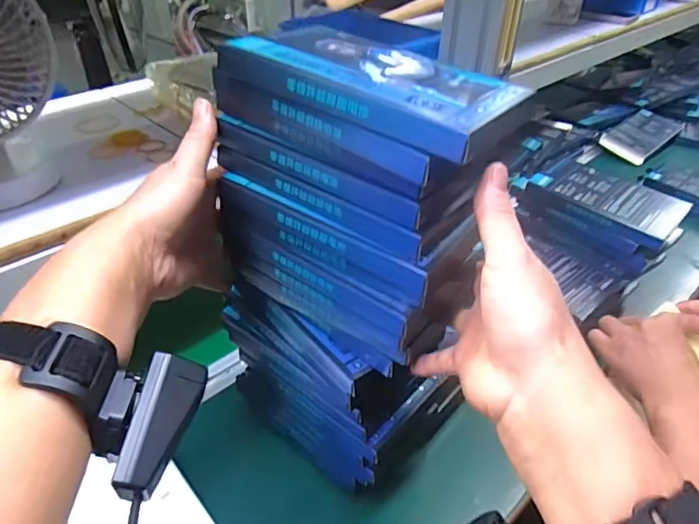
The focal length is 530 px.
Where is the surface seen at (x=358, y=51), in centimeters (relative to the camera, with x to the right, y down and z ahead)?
(0.5, -13.2, 33.1)

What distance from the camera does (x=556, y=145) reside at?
0.97 metres

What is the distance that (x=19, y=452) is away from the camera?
0.699 feet

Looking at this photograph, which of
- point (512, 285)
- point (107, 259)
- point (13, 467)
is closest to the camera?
point (13, 467)

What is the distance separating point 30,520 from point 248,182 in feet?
0.75

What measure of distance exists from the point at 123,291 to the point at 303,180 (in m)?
0.13

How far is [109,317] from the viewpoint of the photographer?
27.6 centimetres

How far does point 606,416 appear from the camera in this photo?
0.729ft

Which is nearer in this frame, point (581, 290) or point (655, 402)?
point (655, 402)

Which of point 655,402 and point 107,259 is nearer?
point 107,259

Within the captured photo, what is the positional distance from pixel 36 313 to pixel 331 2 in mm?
1790

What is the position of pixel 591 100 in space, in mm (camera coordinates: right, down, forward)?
(542, -362, 1185)

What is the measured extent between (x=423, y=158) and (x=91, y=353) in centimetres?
18.6

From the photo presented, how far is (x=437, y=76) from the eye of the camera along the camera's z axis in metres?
0.31

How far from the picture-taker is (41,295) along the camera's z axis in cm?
26.6

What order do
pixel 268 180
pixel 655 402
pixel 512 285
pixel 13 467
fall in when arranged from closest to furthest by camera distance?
pixel 13 467 < pixel 512 285 < pixel 268 180 < pixel 655 402

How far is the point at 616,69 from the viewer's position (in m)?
1.42

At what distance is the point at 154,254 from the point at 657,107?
3.832ft

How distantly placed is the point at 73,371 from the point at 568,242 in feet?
1.93

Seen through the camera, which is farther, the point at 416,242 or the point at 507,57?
the point at 507,57

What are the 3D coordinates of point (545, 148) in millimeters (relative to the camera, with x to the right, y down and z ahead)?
(353, -205, 954)

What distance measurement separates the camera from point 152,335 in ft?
3.58

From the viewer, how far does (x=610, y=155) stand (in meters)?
1.03
